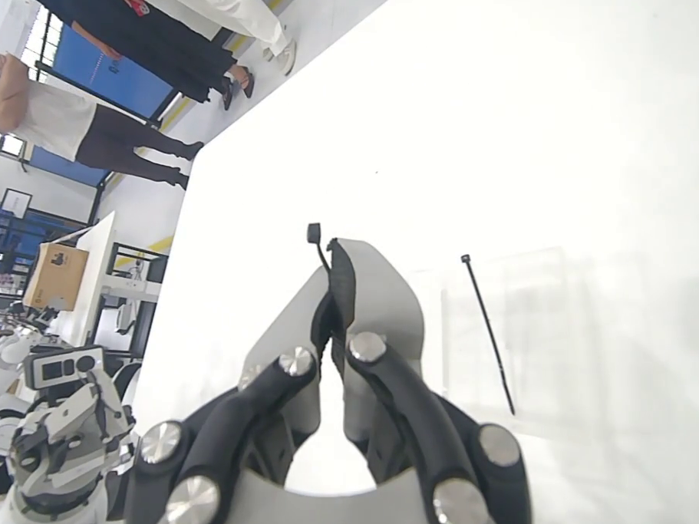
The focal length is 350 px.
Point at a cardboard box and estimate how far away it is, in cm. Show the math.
Location: (55, 281)
Edge pixels: (47, 307), (66, 245)
Span in the image = sqrt((66 - 47)^2 + (307 - 245)^2) = 65 px
Physical span ≈ 28.5 cm
Depth = focal length * physical span / span in the image = 350 * 28.5 / 65 = 153.5 cm
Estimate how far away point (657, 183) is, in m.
0.191
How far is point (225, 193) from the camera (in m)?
0.585
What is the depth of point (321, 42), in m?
1.743
